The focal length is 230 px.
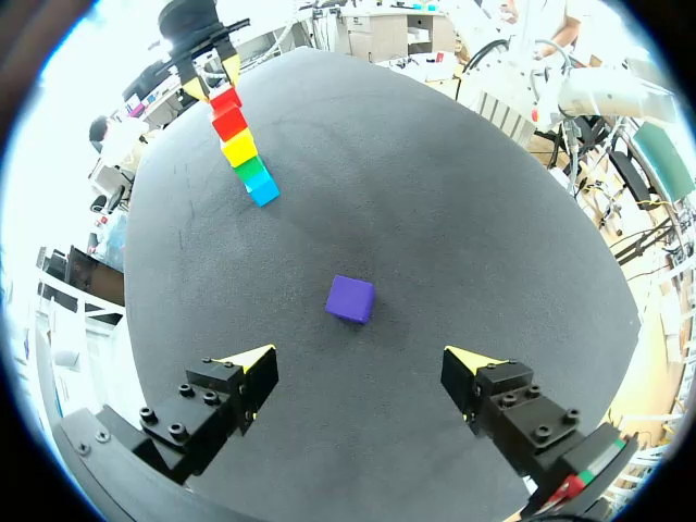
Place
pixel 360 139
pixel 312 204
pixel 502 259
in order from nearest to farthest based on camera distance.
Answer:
1. pixel 502 259
2. pixel 312 204
3. pixel 360 139

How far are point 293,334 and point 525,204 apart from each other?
295mm

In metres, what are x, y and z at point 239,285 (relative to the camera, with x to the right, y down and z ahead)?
(-0.126, 0.020, 0.220)

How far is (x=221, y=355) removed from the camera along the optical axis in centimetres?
19.5

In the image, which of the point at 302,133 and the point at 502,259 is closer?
the point at 502,259

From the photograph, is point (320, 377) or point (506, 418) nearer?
point (506, 418)

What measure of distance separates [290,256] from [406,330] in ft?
0.434

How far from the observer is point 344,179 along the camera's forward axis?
252 mm

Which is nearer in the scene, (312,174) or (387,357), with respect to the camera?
(387,357)

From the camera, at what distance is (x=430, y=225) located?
21.9cm

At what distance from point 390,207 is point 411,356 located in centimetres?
14.7

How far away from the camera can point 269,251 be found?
230 millimetres

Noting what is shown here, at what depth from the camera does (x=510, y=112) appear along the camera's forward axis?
0.408 metres

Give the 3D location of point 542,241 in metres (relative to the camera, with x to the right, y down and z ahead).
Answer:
(0.208, -0.028, 0.197)

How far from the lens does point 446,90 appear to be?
1.518 metres

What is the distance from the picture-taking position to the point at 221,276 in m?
0.227

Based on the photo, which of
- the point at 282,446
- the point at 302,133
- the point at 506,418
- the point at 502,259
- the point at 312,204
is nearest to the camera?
the point at 506,418

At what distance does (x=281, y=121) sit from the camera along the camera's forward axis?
32.0 centimetres

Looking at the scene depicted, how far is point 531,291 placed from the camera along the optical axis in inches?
7.16

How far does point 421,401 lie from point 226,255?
25.4 centimetres

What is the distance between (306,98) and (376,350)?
1.434 ft

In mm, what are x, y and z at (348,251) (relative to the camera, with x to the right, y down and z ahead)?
(-10, -14, 219)

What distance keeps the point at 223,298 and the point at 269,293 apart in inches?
2.35
